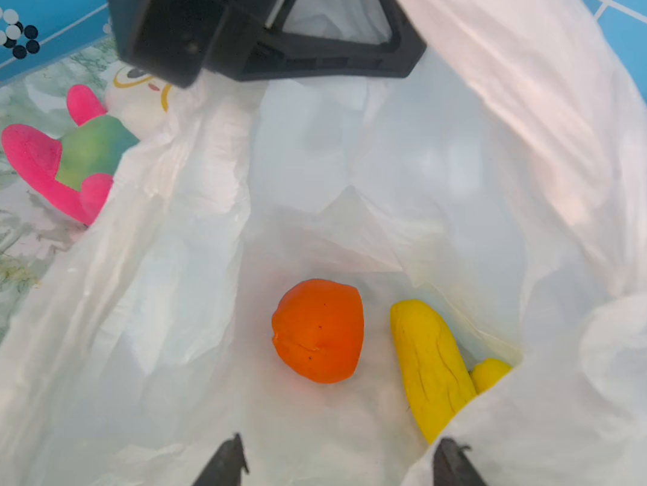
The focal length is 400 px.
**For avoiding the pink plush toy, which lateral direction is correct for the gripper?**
right

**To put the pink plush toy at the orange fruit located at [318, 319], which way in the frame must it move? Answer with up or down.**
down

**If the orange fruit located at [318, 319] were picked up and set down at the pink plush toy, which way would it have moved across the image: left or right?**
left

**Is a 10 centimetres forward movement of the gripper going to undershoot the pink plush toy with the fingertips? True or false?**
true

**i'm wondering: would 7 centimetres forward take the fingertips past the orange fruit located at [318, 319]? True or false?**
false

